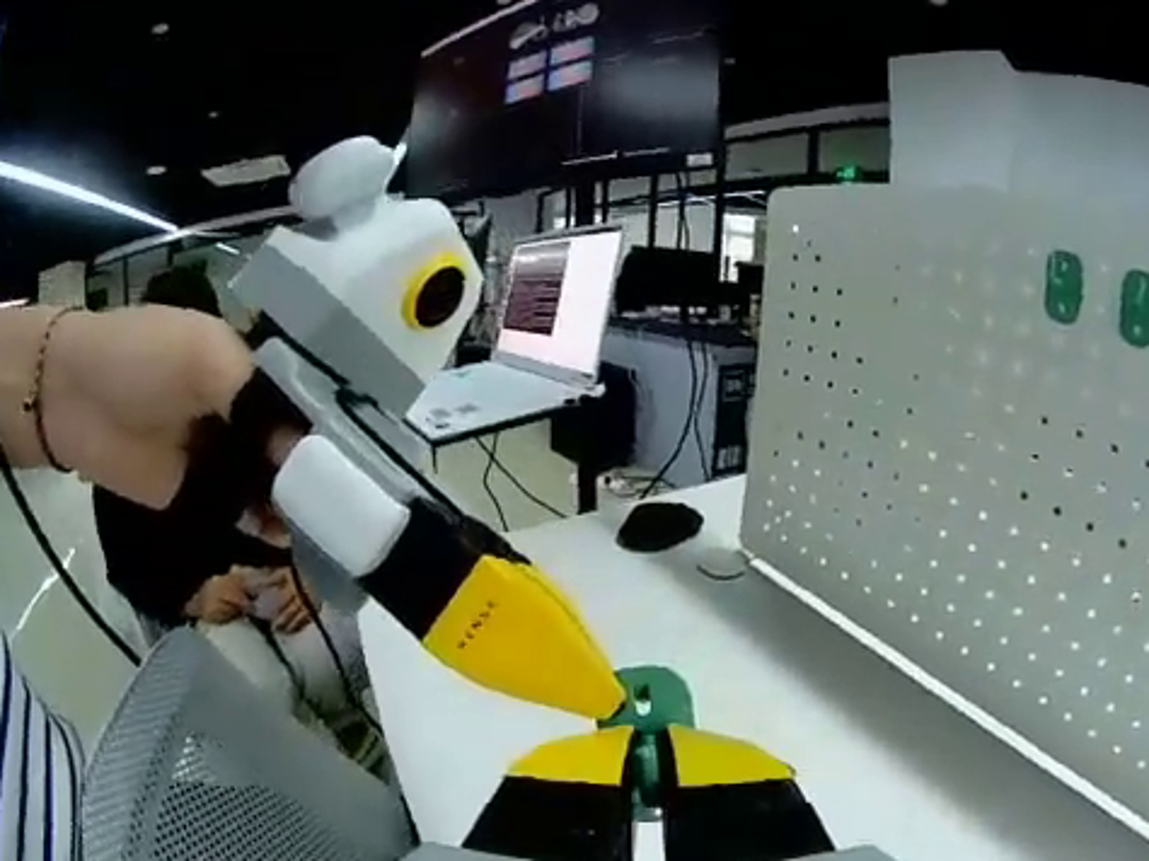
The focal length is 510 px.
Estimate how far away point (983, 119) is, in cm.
172.3
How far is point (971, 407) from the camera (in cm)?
29.1
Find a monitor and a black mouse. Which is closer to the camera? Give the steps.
Monitor: pixel (589, 81), depth ≈ 51.4 cm
Black mouse: pixel (651, 528), depth ≈ 57.2 cm
Depths: 51.4 < 57.2
Closer: monitor
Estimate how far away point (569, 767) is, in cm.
8.3
